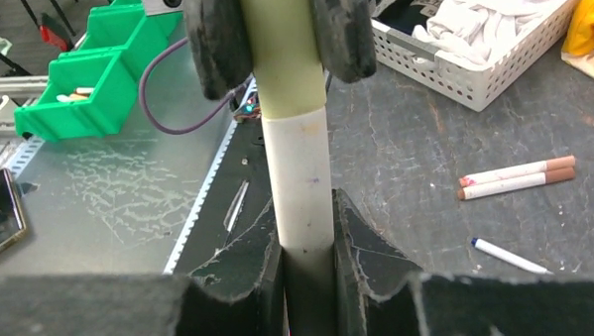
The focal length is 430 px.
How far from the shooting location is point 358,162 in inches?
21.03

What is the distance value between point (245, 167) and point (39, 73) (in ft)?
8.415

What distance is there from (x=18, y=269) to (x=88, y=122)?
22.5 cm

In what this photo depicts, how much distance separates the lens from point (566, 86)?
514 mm

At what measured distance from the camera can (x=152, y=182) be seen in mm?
606

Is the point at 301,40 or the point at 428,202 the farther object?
the point at 428,202

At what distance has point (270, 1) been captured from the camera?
0.247 ft

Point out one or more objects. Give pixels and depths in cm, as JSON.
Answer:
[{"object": "white basket", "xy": [494, 84], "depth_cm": 50.3}, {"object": "pen", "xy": [300, 172], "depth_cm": 9.2}, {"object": "thinner white stick", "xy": [509, 256], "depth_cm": 40.9}, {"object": "cream cap", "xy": [281, 19], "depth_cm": 7.6}]

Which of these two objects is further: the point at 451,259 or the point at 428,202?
the point at 428,202

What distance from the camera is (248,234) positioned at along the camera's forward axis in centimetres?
10.4

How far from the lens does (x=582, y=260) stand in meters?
0.393

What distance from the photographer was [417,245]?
0.448 meters

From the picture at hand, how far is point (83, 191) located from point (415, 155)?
18.48 inches

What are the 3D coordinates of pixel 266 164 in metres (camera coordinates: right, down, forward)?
(-0.039, -0.006, 0.568)

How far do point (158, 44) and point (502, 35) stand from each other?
0.581 meters

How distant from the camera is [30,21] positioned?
3.112 m

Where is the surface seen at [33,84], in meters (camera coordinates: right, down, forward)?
(-0.486, -0.154, 0.803)
